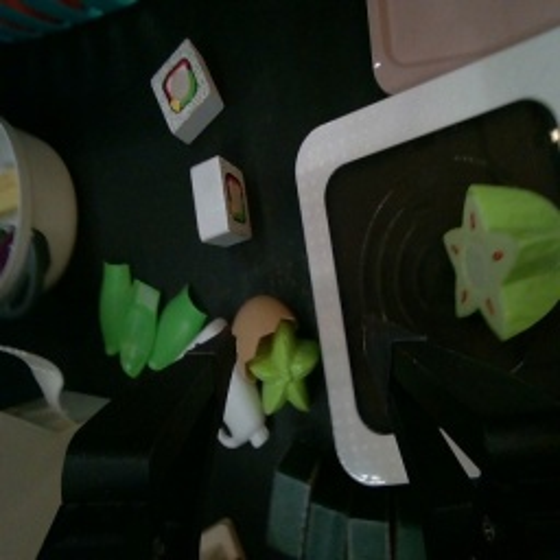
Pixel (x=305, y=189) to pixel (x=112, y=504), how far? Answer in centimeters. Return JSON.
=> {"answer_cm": 15.0}
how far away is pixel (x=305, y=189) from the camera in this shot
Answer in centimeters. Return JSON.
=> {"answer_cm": 19.1}
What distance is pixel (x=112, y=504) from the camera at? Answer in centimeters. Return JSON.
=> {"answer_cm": 7.0}
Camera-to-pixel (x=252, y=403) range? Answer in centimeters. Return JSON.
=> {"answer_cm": 22.0}
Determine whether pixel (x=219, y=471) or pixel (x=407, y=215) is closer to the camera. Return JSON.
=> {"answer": "pixel (x=407, y=215)"}
